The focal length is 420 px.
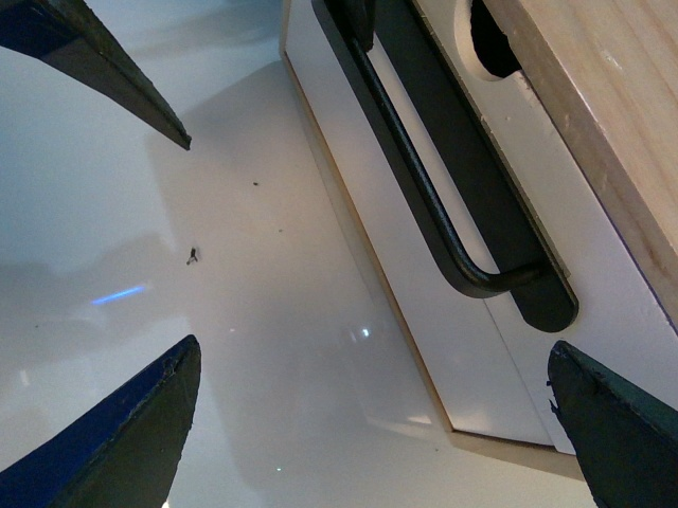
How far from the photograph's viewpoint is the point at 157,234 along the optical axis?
0.304 metres

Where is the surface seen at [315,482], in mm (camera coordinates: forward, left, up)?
(279, 16, -149)

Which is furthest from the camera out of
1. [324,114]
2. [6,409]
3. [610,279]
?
[324,114]

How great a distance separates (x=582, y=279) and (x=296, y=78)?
0.933 feet

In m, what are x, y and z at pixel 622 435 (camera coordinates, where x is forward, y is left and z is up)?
(0.078, -0.053, -0.033)

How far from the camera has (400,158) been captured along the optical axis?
0.532 ft

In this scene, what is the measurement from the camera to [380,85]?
6.64 inches

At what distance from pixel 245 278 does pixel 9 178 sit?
179mm

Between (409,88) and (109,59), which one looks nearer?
(109,59)

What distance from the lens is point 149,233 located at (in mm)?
303

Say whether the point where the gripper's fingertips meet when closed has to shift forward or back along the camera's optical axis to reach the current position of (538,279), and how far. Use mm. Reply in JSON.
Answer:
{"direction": "forward", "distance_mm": 57}

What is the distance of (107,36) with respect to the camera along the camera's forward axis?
5.38 inches

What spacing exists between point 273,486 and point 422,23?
0.277 m

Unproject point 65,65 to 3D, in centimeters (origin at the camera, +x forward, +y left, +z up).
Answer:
(13.7, 9.0, 6.4)

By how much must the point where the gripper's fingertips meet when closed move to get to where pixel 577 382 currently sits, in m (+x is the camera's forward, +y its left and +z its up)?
(-0.010, -0.044, -0.004)

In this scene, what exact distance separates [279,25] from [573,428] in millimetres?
398

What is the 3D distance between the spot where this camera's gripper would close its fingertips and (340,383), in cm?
21.1

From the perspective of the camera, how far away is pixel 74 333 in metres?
0.273

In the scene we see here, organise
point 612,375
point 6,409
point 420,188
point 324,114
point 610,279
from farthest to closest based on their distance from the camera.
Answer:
1. point 324,114
2. point 6,409
3. point 420,188
4. point 610,279
5. point 612,375

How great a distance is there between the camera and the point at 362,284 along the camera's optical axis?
0.326 meters

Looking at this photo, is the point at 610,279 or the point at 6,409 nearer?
the point at 610,279

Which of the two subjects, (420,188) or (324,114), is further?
(324,114)

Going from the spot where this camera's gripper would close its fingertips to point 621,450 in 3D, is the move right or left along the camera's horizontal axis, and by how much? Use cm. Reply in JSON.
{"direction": "right", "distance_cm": 4.5}

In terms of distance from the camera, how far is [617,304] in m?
0.136

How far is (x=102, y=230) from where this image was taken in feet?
0.973

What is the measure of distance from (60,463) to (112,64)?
0.127 metres

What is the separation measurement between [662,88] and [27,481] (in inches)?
7.62
